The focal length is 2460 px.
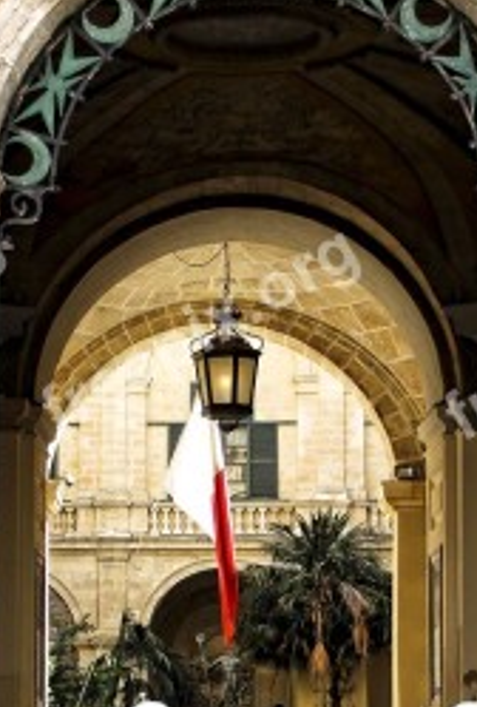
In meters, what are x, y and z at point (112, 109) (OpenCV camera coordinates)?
(-0.85, -1.64, 16.54)

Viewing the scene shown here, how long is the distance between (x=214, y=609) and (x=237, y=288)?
2515cm

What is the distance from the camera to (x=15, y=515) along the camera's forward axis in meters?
17.0

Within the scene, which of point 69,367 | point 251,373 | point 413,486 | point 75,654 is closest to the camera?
point 251,373

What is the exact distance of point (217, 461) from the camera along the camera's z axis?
523 inches

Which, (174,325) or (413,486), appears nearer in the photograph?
(413,486)

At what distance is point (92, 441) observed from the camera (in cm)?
4932

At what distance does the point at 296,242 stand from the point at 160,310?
18.7ft

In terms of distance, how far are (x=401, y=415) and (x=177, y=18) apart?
287 inches

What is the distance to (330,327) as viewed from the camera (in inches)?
890

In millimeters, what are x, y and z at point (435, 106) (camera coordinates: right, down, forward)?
(1294, -1619, 16154)

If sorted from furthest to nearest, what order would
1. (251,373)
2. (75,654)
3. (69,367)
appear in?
(75,654)
(69,367)
(251,373)

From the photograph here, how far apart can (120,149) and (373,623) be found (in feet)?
97.6

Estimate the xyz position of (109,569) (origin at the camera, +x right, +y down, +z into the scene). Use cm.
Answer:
(-254, 425, 4830)

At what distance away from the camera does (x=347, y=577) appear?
1803 inches

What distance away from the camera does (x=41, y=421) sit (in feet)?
58.9

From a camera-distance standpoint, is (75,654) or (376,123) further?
(75,654)

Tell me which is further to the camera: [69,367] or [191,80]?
[69,367]

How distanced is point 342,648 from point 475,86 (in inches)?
1439

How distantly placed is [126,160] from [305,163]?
125 centimetres

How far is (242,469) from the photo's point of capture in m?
49.2

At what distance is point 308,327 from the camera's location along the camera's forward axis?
2301 cm

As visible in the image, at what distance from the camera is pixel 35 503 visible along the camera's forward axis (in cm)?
1771
